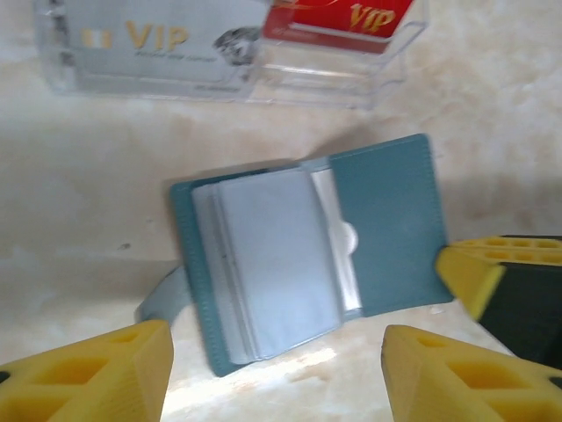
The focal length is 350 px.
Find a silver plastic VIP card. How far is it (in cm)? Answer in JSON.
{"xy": [162, 47], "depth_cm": 16.3}
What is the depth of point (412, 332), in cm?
8.3
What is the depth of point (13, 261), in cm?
15.2
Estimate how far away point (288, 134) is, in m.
0.215
